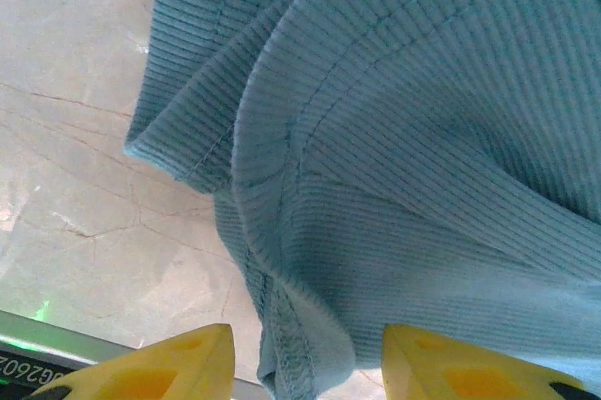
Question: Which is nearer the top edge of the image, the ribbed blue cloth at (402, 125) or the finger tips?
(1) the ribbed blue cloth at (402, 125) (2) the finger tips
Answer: 1

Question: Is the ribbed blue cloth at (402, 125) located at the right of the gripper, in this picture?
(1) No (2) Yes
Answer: 2

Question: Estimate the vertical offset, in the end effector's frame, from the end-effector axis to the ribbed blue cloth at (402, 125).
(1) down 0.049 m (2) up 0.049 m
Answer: 2

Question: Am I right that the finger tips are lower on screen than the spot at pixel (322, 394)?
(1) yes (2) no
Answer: 2

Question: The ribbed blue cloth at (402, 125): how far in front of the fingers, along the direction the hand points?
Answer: 0.014 m.

